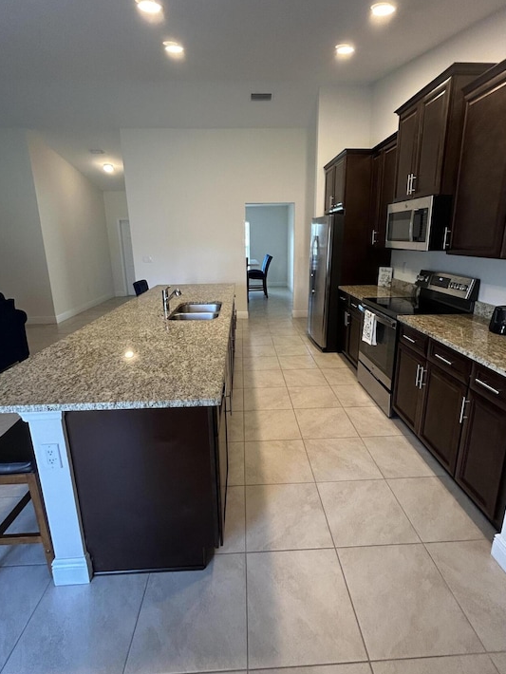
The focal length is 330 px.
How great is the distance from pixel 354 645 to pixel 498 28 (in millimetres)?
3794

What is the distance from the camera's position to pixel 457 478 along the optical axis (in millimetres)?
1881

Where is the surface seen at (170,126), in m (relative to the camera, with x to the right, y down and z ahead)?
(-1.34, -3.42, 5.10)

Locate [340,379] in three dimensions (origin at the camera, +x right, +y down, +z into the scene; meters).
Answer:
(0.89, 0.42, 3.36)

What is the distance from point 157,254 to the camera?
5712mm

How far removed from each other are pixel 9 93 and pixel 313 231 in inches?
168

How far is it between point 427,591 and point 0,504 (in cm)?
223

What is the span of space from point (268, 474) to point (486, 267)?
2.10 metres

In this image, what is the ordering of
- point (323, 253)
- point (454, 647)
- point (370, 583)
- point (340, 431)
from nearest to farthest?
point (454, 647), point (370, 583), point (340, 431), point (323, 253)

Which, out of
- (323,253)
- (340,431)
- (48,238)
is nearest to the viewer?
(340,431)

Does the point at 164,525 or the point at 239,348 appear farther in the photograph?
the point at 239,348

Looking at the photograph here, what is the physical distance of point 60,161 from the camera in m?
6.12

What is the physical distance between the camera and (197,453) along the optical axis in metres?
1.37

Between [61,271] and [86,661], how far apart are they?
623cm

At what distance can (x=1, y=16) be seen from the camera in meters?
2.51

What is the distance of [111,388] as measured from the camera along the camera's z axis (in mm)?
1280

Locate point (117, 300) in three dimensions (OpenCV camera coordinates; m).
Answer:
(-3.42, -0.95, 8.22)

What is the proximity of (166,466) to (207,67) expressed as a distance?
4.04 metres

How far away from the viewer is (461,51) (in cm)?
259

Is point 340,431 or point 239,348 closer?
point 340,431

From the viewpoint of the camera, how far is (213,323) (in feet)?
7.35

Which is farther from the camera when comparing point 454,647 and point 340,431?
point 340,431

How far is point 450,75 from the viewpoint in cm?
206
